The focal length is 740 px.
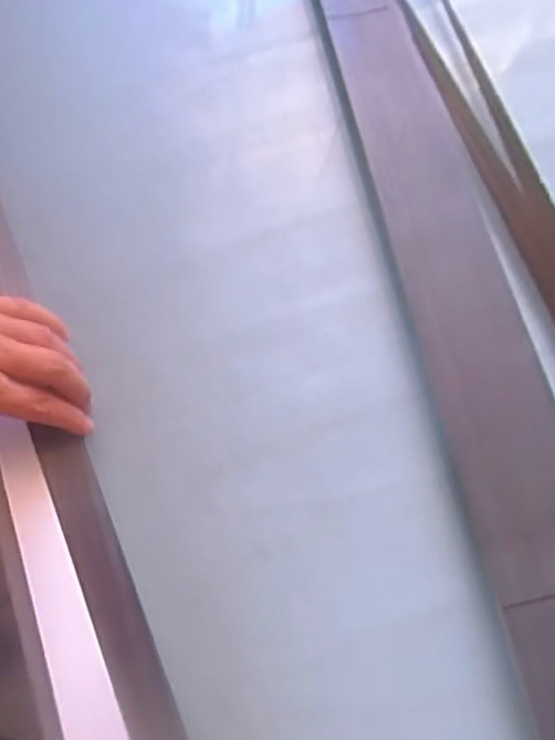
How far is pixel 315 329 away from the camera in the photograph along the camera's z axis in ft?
1.732

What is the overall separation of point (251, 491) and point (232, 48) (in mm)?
339

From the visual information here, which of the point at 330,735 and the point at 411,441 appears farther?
the point at 411,441

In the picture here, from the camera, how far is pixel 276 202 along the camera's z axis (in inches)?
21.82

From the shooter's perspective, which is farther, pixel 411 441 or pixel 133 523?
pixel 411 441

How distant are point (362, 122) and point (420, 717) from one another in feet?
1.315

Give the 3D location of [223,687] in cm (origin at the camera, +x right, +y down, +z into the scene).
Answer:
(-3.3, 19.9, 44.3)

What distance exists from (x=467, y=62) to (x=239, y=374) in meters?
0.283

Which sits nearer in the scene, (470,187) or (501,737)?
(501,737)

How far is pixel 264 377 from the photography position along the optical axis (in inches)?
20.13

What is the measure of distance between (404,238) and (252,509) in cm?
21.1

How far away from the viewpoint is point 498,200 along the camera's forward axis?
581 mm

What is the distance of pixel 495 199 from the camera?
1.905 feet

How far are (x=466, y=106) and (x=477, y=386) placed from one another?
0.211 meters

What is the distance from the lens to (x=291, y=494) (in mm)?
479

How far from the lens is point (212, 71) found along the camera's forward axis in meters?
0.591

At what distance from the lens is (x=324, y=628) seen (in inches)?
17.99

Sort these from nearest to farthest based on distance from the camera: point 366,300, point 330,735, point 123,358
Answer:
point 330,735
point 123,358
point 366,300

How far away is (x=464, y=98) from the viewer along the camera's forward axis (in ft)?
1.939

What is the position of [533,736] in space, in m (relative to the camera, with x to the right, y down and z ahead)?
(0.157, 0.224, 0.447)

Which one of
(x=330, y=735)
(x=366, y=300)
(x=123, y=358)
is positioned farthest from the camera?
(x=366, y=300)

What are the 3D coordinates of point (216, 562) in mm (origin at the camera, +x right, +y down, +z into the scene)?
(-39, 122, 460)

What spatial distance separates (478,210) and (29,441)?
33.8 centimetres
